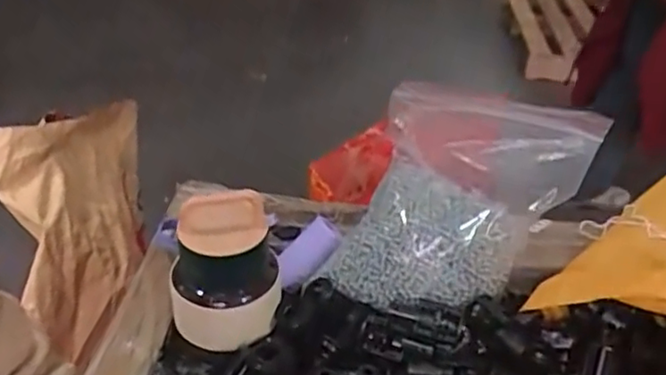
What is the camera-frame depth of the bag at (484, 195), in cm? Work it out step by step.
Opposite edges: (471, 91), (382, 308)
Actual size parallel to the image plane ≈ 17.7 cm
Apparent size = √((471 − 382)² + (308 − 91)²) = 235 px
Focal length ≈ 630 px
Depth = focal length × actual size / apparent size = 630 × 17.7 / 235 = 47.5 cm
